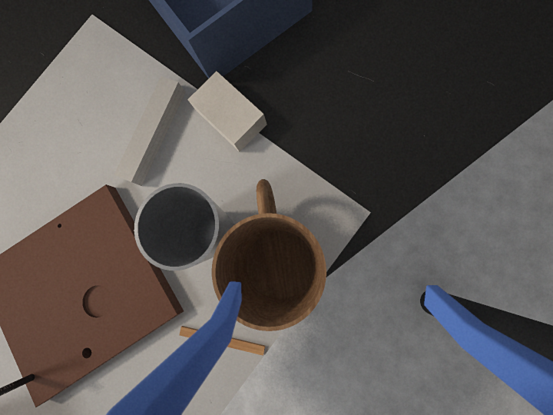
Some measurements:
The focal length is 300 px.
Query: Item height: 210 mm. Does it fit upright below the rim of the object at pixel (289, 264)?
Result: nope
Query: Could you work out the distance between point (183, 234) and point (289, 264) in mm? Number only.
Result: 115
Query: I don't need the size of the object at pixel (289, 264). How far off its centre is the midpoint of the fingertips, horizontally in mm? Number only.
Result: 40
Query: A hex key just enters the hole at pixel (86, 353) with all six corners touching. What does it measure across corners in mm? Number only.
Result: 11
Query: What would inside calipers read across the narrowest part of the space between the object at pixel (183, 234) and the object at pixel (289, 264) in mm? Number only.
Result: 4
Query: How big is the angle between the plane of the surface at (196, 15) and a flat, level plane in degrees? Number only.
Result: 0
